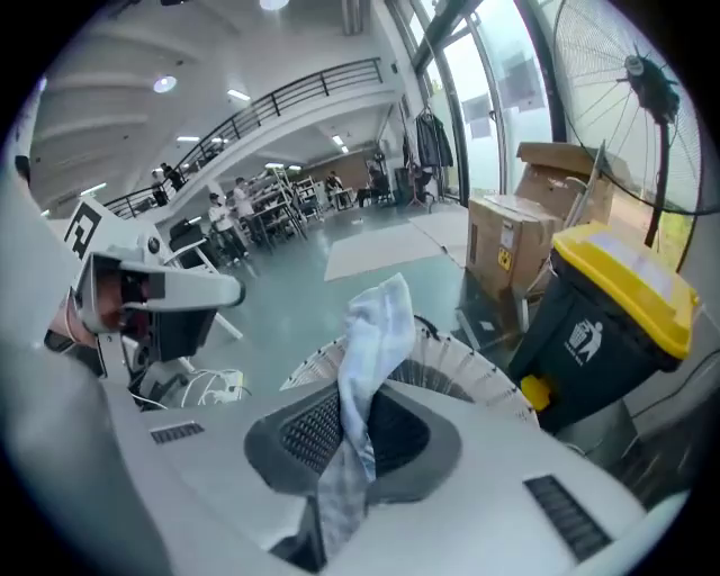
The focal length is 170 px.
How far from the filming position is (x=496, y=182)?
4.429 ft

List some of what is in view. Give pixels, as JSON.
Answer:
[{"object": "blue cloth", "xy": [371, 327]}]

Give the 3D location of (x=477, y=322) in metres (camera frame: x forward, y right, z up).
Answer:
(0.707, 0.551, -0.142)

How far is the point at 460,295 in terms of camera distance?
0.906 metres

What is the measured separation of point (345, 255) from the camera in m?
1.763

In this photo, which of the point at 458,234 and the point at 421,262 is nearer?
the point at 421,262

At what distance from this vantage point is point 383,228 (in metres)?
2.174

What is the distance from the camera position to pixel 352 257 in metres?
1.692

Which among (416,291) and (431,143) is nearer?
(416,291)

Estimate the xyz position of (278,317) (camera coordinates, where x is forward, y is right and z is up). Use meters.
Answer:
(1.197, -0.615, -0.193)

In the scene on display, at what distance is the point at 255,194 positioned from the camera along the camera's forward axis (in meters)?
3.796

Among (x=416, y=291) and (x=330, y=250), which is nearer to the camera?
(x=416, y=291)

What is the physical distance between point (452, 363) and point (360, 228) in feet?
7.939

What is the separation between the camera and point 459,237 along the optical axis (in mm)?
1435

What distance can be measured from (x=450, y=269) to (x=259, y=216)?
9.872ft

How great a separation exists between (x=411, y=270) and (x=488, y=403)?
106.4 cm

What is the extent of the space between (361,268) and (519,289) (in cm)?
112.8

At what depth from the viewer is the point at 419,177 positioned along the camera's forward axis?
2343 mm
